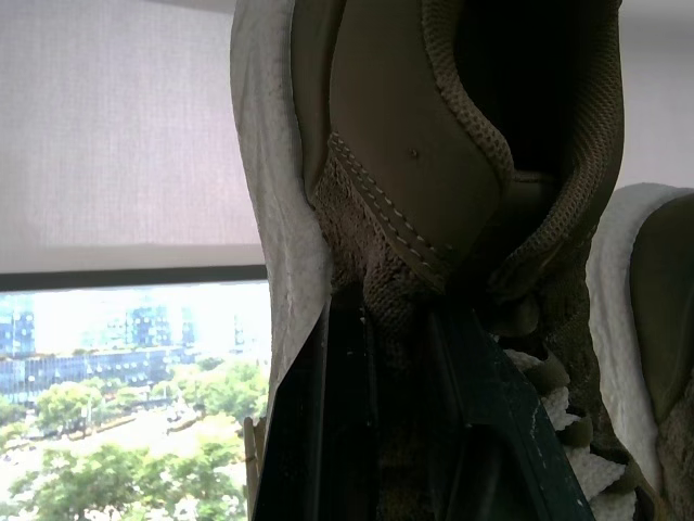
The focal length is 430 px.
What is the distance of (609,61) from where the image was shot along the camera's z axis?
74 mm

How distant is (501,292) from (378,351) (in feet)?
0.08

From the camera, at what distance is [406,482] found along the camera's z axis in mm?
77

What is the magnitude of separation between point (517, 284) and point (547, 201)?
0.050ft

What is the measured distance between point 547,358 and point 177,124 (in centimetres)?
84.4

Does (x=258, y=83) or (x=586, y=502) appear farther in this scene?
(x=258, y=83)

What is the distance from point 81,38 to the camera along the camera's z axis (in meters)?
0.74

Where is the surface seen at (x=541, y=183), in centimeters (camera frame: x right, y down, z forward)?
(3.2, -1.3, 7.2)

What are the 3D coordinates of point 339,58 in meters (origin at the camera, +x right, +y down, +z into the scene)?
(-0.002, -0.037, 0.078)

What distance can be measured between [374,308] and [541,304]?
34 millimetres

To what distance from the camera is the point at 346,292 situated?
0.262 feet

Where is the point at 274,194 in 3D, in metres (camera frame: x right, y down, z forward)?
(-0.020, -0.017, 0.114)

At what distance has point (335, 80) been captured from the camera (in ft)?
0.27

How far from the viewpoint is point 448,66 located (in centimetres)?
6.4

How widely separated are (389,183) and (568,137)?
33 mm

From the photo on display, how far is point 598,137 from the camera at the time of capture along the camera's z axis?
0.07 meters

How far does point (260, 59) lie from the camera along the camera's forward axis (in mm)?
110

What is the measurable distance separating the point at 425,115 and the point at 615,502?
0.08m

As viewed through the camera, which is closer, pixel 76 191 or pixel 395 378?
pixel 395 378

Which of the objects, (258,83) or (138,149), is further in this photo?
(138,149)

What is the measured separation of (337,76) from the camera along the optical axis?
0.264 feet

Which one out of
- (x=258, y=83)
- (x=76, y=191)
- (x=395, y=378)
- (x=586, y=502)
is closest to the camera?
(x=586, y=502)

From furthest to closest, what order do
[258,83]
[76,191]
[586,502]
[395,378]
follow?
[76,191] > [258,83] > [395,378] > [586,502]
